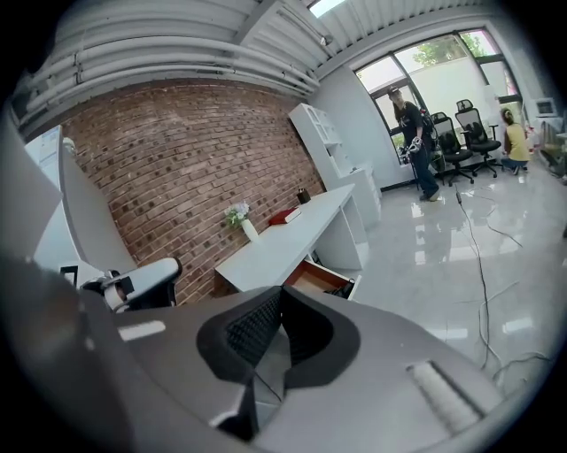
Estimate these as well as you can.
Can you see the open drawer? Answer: yep
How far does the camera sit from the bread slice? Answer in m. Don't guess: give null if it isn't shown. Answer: null
